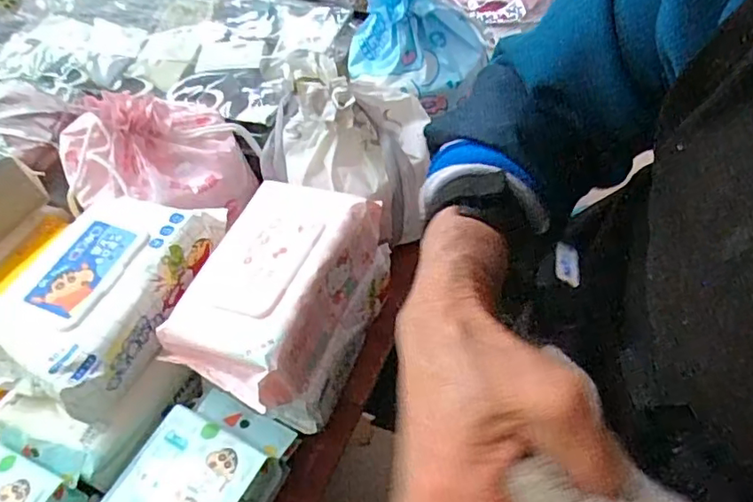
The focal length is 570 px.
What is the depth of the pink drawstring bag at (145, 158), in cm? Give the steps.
Endpoints: (59, 158), (255, 175)
Physical size: about 20.0 cm
Apparent size = sqrt((255 - 59)^2 + (175 - 158)^2) = 197 px
Depth = focal length * physical size / apparent size = 570 * 20.0 / 197 = 57.9 cm
